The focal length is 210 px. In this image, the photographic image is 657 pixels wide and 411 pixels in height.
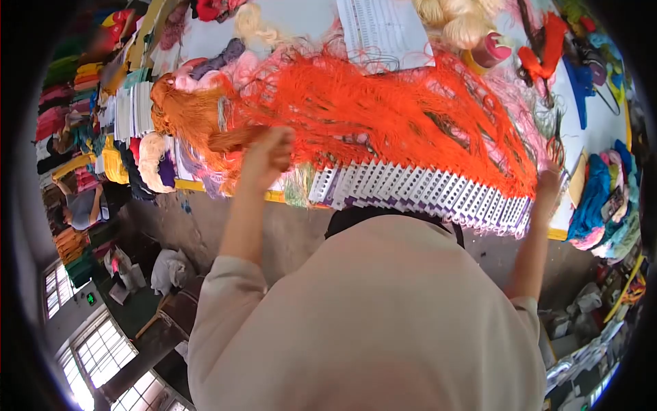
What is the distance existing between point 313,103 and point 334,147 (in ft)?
0.451

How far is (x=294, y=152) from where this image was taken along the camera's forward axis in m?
0.591

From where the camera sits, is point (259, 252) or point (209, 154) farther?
point (209, 154)

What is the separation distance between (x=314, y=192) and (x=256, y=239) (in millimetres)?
238

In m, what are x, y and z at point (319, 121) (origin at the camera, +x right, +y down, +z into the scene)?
(-0.043, -0.234, 0.536)

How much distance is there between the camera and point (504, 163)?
0.432 metres

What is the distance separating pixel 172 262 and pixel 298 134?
2.446 metres

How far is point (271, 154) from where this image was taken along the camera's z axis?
0.362m

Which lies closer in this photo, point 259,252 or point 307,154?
point 259,252

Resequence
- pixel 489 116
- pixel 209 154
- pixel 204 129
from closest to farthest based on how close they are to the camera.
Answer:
pixel 489 116, pixel 204 129, pixel 209 154

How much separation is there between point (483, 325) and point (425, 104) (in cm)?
48.1

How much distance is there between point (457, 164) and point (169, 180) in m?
1.211

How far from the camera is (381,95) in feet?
1.487

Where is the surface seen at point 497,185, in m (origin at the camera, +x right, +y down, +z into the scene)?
(0.451, -0.062, 0.456)

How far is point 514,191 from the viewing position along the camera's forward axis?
1.461ft

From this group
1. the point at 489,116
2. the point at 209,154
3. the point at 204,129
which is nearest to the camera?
the point at 489,116

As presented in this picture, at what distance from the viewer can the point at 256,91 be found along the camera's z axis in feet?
1.707

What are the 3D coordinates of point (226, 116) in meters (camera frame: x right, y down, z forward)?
(-0.331, -0.278, 0.536)

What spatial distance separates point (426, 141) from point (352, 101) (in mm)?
212

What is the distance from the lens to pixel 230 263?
1.118ft

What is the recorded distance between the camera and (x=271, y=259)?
1702mm

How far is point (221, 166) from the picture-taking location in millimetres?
655

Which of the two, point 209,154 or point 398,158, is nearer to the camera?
point 398,158
